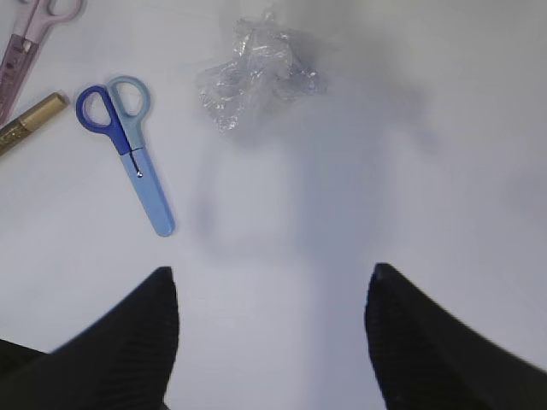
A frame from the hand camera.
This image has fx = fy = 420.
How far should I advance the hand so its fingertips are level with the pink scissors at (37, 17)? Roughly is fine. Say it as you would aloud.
twenty-four centimetres
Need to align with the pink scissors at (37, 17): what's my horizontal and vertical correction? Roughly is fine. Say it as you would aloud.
seventeen centimetres to the left and six centimetres up
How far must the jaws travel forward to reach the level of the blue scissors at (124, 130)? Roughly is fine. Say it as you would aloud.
twenty-one centimetres
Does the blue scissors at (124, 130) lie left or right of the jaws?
left
